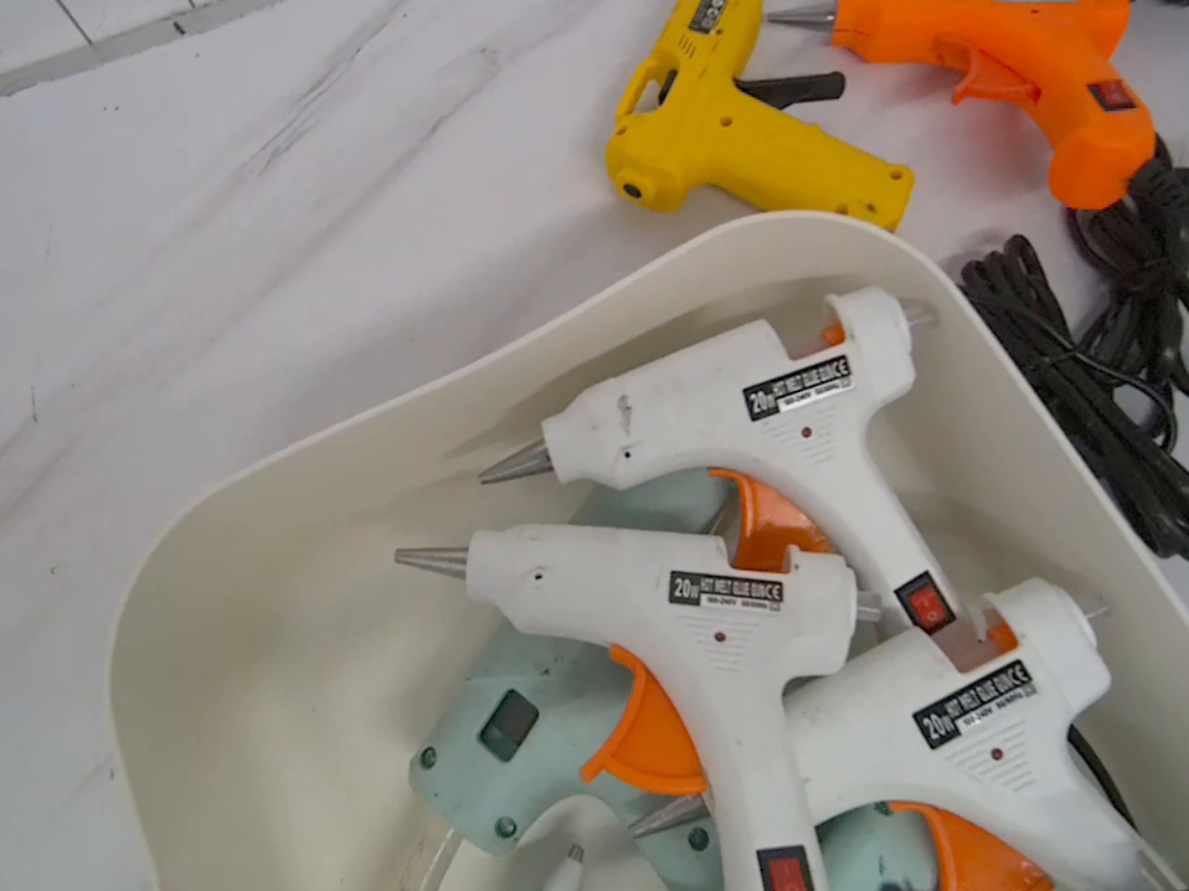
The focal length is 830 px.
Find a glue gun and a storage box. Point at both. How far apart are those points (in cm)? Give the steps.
Glue gun: pixel (719, 137), depth ≈ 30.3 cm
Storage box: pixel (288, 654), depth ≈ 29.4 cm
Gap across the image ≈ 23.2 cm
Depth gap = 30.3 - 29.4 = 0.9 cm
Straight-line distance = √(gap across the image² + depth gap²) = √(23.2² + 0.9²) = 23.2 cm
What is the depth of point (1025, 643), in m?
0.199
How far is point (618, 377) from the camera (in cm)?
23.2
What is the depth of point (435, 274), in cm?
33.0
